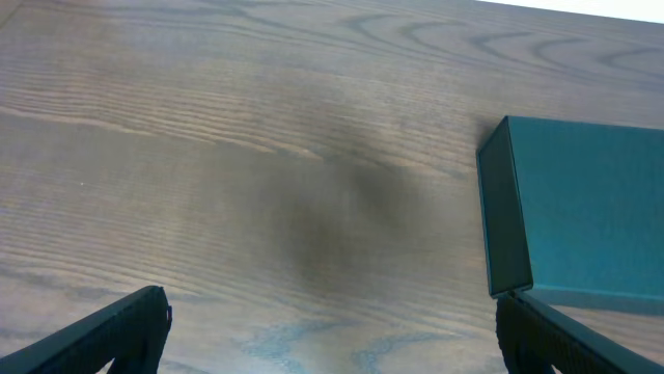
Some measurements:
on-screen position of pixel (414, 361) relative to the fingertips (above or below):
Below
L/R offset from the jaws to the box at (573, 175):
Right by 9.2 inches
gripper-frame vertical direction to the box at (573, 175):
Down
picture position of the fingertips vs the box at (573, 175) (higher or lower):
Lower
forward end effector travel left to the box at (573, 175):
9.0 inches
